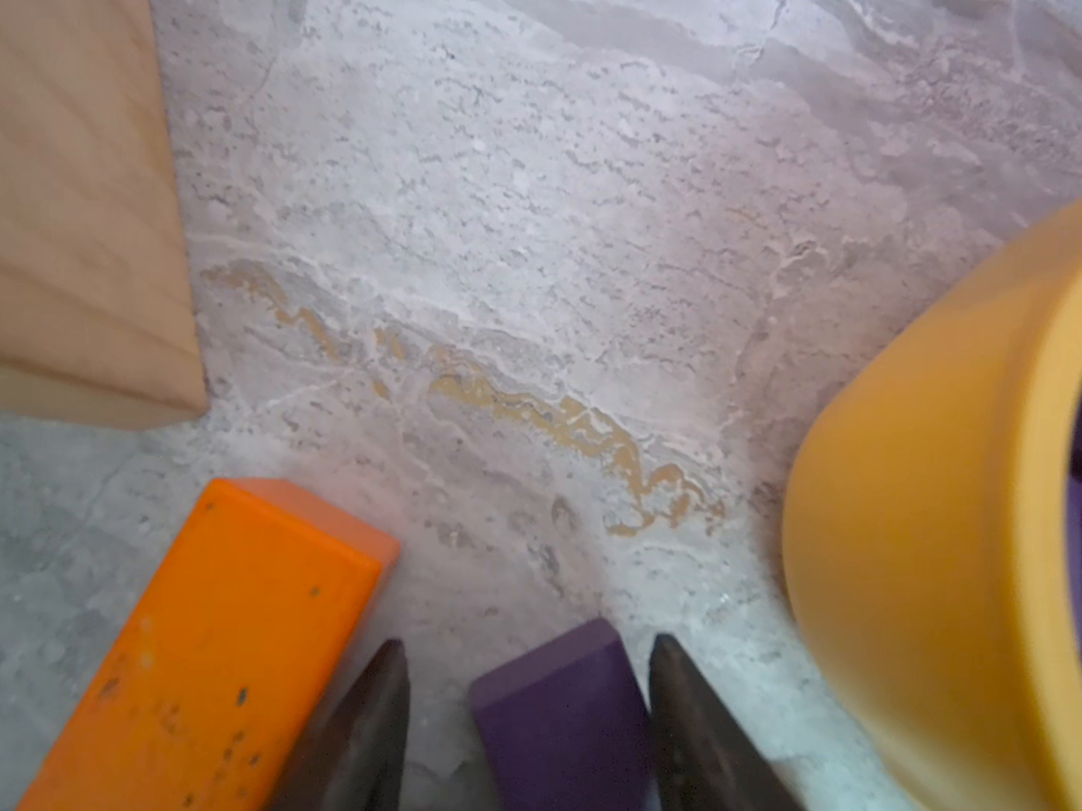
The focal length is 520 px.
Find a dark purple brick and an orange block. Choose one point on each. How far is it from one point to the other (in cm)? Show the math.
Dark purple brick: at (560, 704), depth ≈ 9.1 cm
Orange block: at (166, 756), depth ≈ 7.2 cm
Offset across the image ≈ 5.5 cm
Depth offset = 9.1 - 7.2 = 1.9 cm
Total distance = √(offset across the image² + depth offset²) = √(5.5² + 1.9²) = 5.8 cm
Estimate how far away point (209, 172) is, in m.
0.117
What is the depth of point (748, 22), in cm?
14.5
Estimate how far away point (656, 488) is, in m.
0.117
